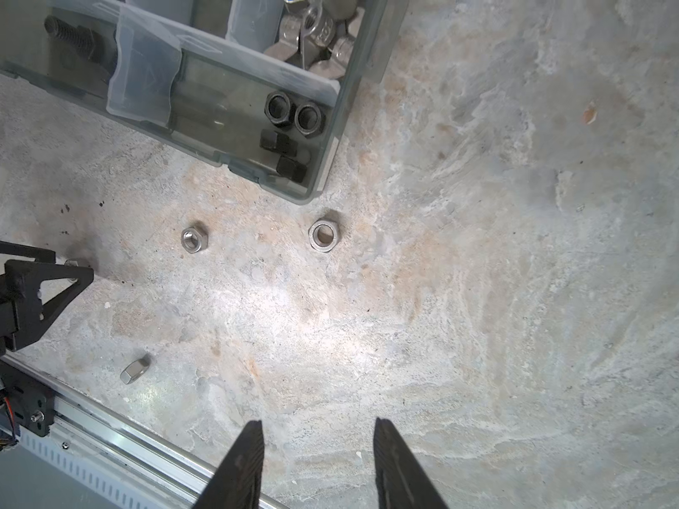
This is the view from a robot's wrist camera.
What is the distance between the camera and the point at (49, 114)? 26.8 centimeters
Tell me how much more distant the point at (43, 217) is than the point at (292, 145). 6.5 centimeters
What's the range from the camera to the point at (595, 343)? 21.8 centimeters
